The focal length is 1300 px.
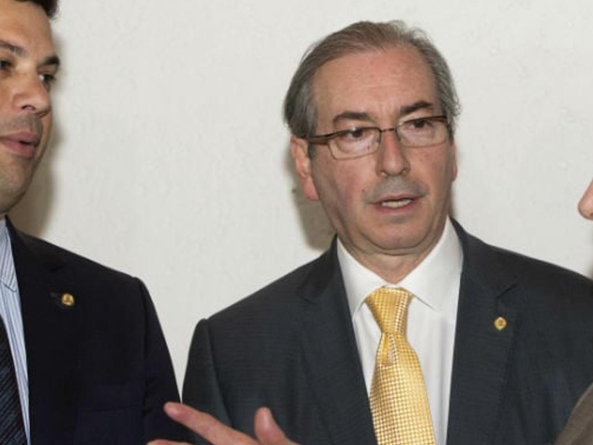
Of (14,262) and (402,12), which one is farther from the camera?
(402,12)

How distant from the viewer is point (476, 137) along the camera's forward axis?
2.96 meters

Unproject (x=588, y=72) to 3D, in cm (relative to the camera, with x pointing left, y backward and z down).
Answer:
(-64, -283, -33)

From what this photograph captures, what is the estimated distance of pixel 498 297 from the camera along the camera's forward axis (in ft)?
8.33

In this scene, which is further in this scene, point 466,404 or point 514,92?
point 514,92

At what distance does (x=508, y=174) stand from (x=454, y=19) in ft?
1.23

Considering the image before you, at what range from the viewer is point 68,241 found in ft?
11.1

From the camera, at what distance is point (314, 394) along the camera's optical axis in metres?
2.50

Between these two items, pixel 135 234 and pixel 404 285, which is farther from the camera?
pixel 135 234

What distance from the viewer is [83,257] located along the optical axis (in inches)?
114

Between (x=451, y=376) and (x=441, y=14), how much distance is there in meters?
0.91

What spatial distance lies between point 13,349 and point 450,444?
32.7 inches

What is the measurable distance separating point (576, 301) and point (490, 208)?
468 millimetres

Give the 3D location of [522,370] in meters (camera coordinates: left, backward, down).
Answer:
(-0.43, -2.48, 0.28)

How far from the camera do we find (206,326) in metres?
2.65

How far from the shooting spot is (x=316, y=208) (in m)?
3.15

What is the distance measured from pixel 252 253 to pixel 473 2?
82 centimetres

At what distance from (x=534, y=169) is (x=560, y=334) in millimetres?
517

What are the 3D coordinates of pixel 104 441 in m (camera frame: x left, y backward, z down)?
(0.36, -2.44, 0.41)

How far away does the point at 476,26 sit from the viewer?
293 cm

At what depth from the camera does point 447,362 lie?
2.52 metres
